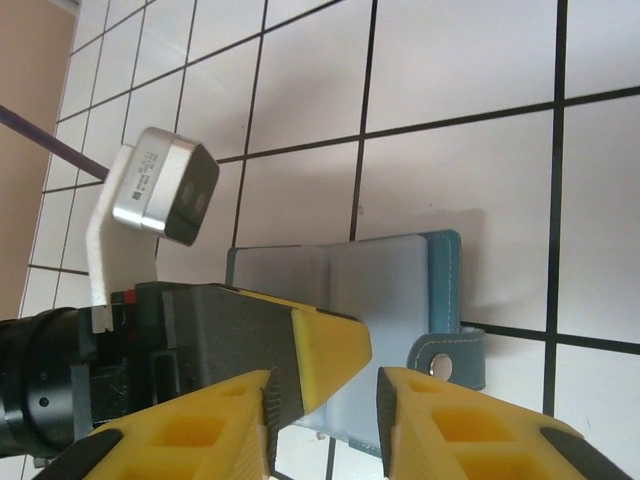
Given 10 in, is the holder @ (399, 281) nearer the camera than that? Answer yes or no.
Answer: yes
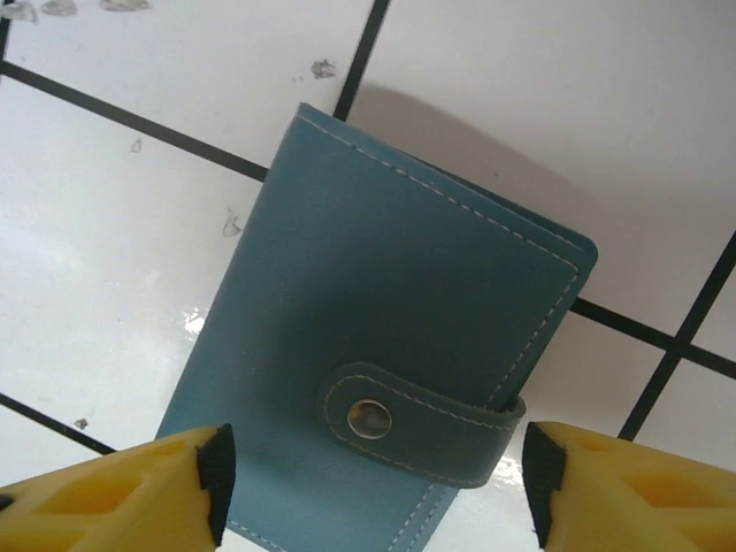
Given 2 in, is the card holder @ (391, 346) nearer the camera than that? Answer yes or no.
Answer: no
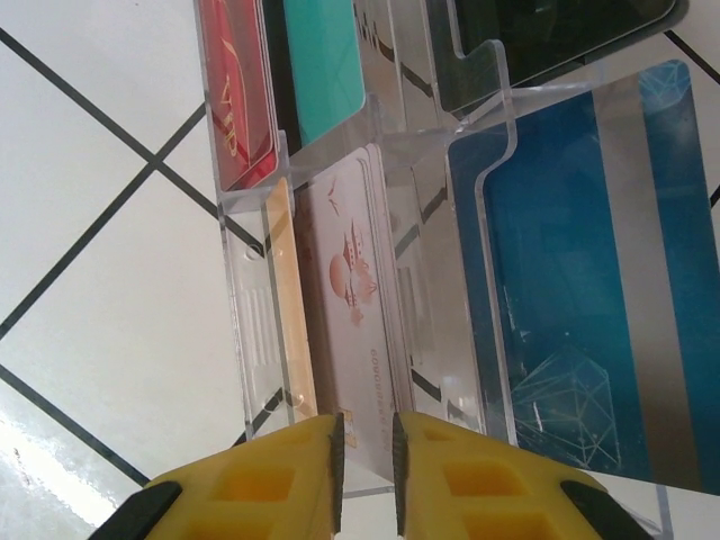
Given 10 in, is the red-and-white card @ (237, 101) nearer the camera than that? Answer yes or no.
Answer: yes
